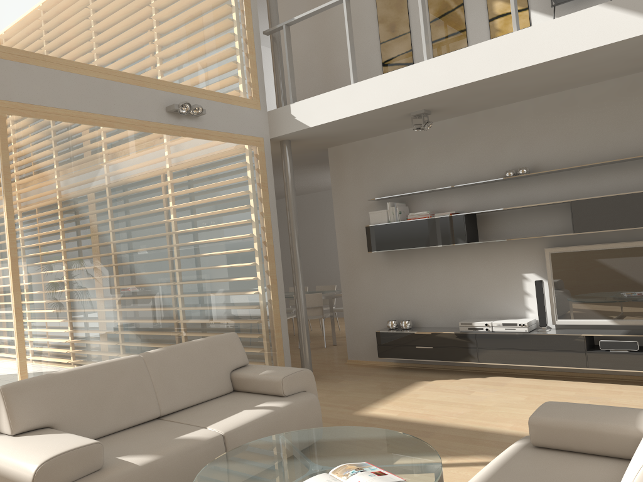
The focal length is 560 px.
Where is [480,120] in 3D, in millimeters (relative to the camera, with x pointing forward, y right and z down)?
(5748, 1637, -1248)

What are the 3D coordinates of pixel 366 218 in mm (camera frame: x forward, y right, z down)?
(6672, 538, -267)

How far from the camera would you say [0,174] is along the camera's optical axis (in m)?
3.92

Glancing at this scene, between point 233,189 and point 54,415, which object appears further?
point 233,189

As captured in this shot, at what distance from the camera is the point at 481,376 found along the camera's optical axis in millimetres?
5626

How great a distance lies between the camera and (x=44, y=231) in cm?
410

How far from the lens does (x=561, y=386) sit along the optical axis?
4994 mm

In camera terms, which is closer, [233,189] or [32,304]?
[32,304]

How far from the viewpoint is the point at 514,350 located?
5326mm

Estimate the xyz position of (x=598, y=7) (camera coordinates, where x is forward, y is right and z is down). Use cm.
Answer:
(403, 201, -169)

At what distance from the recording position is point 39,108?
13.6 feet

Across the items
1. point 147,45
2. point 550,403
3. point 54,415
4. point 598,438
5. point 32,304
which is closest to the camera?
point 598,438

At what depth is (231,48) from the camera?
576 centimetres

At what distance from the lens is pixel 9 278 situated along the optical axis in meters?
3.91

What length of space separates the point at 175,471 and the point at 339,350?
16.5 feet

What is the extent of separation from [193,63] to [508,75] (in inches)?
114

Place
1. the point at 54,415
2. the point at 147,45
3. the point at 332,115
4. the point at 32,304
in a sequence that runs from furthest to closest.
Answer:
the point at 332,115
the point at 147,45
the point at 32,304
the point at 54,415

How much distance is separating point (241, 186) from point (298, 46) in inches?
99.5

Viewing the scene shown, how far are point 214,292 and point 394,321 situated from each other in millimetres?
2148

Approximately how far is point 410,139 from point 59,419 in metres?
4.52

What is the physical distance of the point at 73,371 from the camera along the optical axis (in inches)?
133

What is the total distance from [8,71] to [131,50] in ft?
3.63

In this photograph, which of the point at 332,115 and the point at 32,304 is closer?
the point at 32,304
